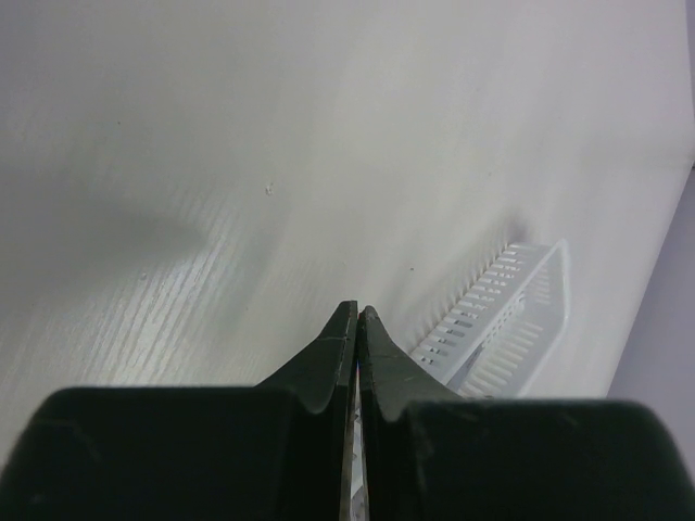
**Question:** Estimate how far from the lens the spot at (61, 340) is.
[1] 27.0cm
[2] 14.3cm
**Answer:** [2] 14.3cm

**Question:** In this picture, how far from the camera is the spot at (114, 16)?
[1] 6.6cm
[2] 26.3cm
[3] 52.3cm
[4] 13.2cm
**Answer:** [4] 13.2cm

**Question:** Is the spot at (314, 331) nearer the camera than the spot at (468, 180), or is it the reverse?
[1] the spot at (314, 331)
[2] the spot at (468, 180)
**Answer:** [1] the spot at (314, 331)

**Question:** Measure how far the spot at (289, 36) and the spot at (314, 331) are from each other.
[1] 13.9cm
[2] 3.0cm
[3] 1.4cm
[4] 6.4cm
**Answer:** [1] 13.9cm

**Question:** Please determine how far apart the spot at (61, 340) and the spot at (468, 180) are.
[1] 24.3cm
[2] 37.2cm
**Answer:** [1] 24.3cm

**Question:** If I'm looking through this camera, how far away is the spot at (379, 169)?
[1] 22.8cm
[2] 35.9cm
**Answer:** [1] 22.8cm

